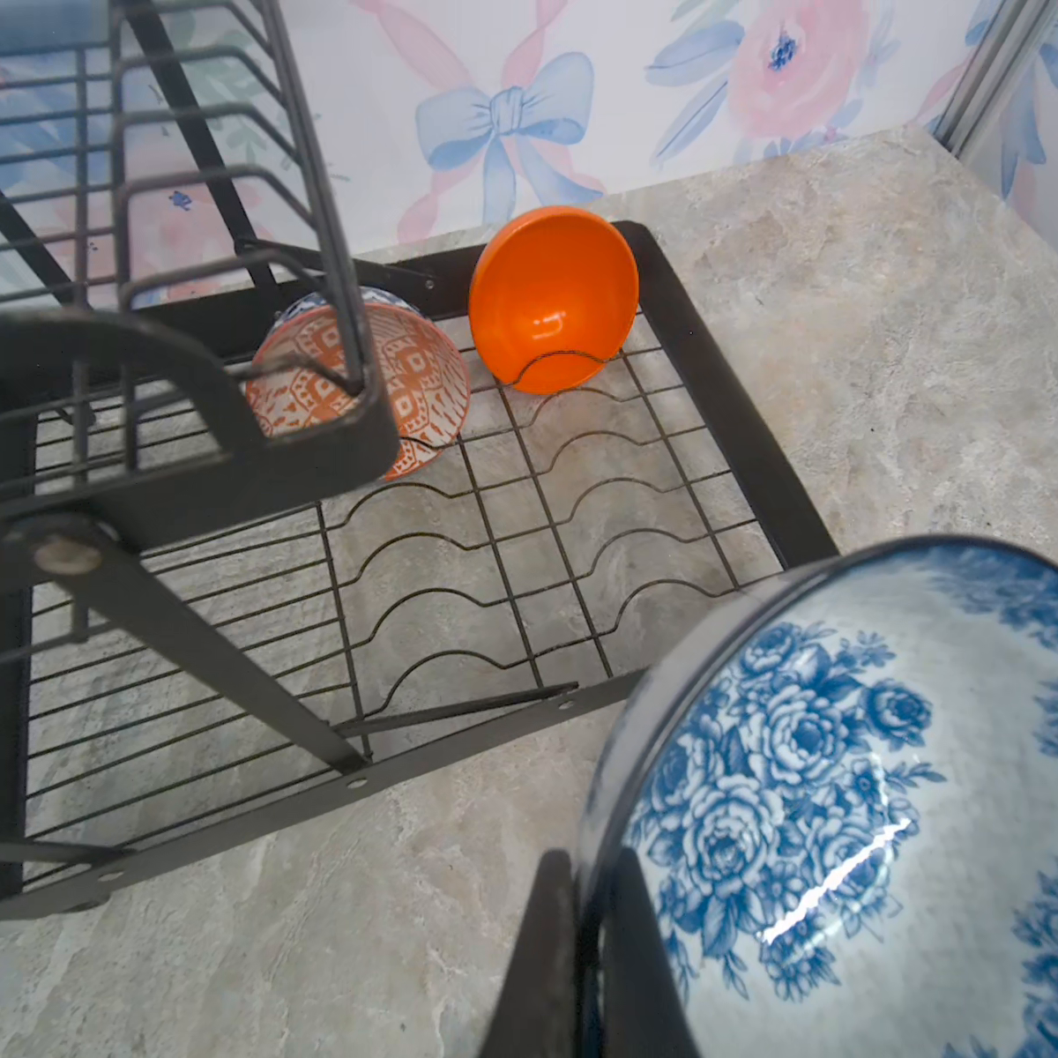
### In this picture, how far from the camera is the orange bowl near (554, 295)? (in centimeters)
The z-distance from the camera to the orange bowl near (554, 295) is 39.1 cm.

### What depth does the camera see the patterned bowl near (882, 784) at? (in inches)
The distance between the lens and the patterned bowl near (882, 784) is 5.6 in.

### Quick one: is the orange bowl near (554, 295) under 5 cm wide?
no

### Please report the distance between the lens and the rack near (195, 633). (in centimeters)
The estimated depth of the rack near (195, 633) from the camera is 12.5 cm.

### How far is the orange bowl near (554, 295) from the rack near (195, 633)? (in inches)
Taking depth into account, the orange bowl near (554, 295) and the rack near (195, 633) are 12.7 in apart.

